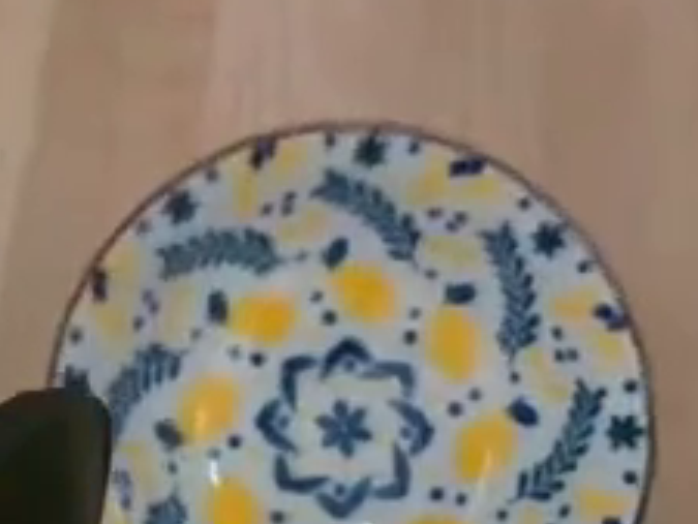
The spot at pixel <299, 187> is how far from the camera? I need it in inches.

Approximately 8.8 in

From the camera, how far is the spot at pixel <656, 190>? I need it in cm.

Approximately 27.2 cm

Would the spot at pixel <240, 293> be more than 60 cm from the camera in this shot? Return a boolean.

False

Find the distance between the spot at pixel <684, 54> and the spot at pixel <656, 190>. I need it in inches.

Approximately 1.7 in

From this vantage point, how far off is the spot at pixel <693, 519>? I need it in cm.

Approximately 25.1 cm

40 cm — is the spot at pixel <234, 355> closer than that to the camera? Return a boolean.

True

